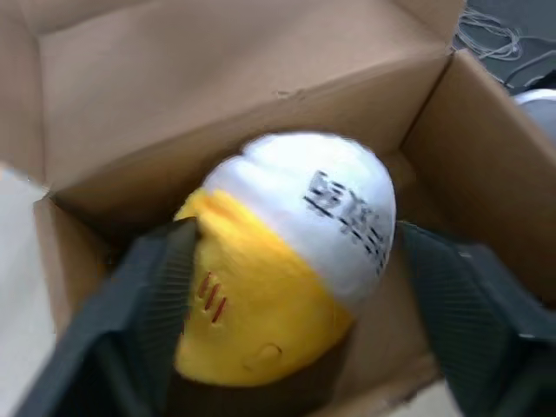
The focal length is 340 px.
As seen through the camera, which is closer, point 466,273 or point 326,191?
point 466,273

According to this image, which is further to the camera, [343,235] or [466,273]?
[343,235]

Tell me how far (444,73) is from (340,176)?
7.0cm

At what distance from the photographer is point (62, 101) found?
0.421 feet

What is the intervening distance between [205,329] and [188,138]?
0.205ft

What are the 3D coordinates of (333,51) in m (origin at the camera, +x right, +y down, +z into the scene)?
(0.021, -0.060, 0.129)

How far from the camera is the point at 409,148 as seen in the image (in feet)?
0.552

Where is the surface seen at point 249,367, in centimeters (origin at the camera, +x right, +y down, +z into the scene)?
(-0.8, 4.6, 10.0)

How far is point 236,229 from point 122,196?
5.0 centimetres

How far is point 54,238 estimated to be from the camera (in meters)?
0.097

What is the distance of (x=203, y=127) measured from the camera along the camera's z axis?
117 millimetres

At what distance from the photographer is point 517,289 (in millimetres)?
63

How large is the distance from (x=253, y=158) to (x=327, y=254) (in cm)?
3.8

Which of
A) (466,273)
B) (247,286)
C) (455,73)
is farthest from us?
(455,73)

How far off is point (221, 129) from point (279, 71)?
31 millimetres

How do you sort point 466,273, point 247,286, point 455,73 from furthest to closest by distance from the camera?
point 455,73 → point 247,286 → point 466,273

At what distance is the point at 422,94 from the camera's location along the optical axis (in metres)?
0.142

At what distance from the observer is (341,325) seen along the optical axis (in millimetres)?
107

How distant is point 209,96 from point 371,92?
0.061 meters

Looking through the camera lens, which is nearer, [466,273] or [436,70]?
[466,273]

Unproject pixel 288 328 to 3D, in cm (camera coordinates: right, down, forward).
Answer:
(0.3, 3.4, 9.7)

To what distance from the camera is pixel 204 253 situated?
0.099 meters

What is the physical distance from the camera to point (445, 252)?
0.249 ft
